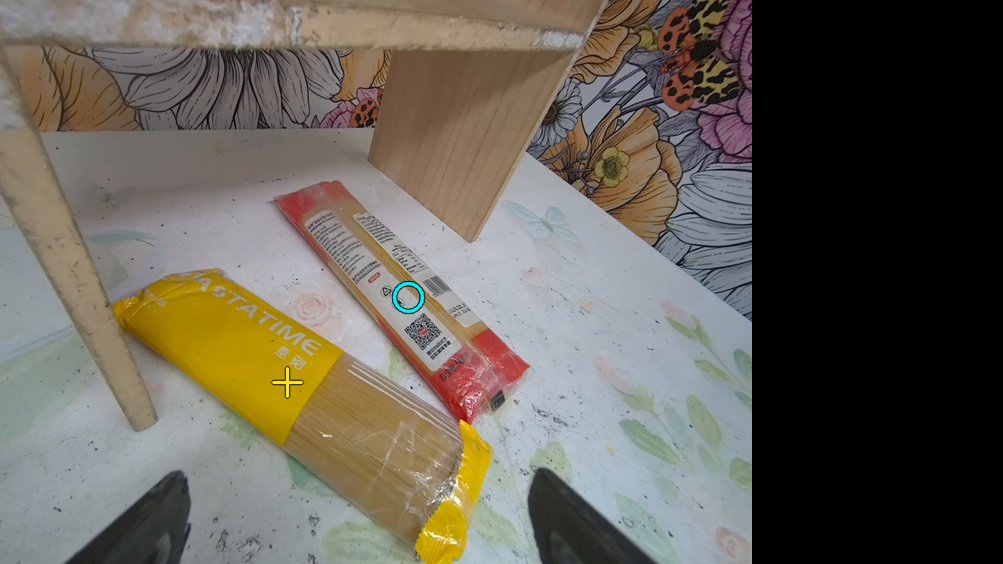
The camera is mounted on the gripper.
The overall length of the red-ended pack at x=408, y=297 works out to 28.1 centimetres.
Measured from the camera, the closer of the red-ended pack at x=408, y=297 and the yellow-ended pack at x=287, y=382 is the yellow-ended pack.
